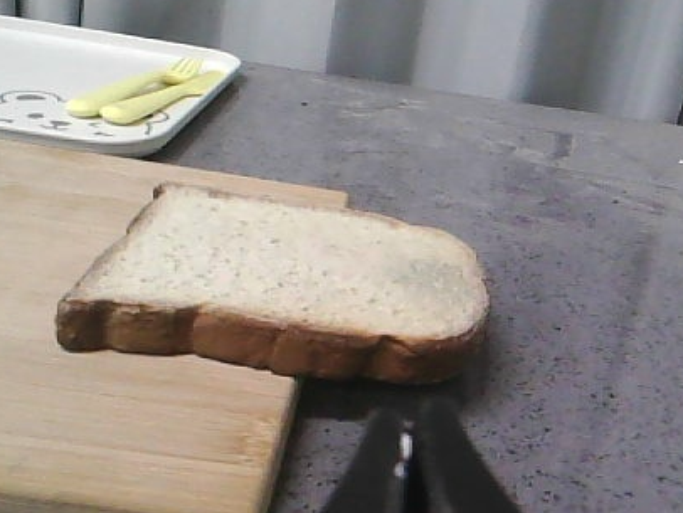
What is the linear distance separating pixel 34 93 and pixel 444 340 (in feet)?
1.307

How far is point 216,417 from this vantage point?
24.5 cm

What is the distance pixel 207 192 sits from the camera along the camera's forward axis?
355mm

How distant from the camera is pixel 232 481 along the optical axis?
22.2 cm

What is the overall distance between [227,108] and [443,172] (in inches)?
6.81

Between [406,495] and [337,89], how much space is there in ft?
2.058

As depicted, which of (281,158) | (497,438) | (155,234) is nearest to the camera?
(497,438)

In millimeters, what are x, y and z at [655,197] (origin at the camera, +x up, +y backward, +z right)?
(39, -534, 207)

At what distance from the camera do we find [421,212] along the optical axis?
18.11 inches

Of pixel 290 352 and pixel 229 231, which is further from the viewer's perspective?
pixel 229 231

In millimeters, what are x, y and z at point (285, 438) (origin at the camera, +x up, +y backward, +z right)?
(-56, -257, -17)

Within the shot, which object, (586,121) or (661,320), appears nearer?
(661,320)

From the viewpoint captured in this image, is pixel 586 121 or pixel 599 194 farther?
pixel 586 121

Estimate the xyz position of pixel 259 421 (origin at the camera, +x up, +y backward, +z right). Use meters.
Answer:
(-0.048, -0.245, -0.024)

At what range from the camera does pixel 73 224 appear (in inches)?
13.92

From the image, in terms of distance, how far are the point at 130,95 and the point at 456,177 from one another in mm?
225

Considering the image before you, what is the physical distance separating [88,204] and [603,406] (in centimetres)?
23.4

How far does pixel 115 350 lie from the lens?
0.270 meters

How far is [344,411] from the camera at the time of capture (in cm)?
28.2

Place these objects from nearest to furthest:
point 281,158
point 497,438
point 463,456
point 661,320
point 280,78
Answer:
point 463,456
point 497,438
point 661,320
point 281,158
point 280,78

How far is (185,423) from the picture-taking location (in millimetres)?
241

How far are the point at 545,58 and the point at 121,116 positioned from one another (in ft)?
1.319

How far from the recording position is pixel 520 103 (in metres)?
0.736
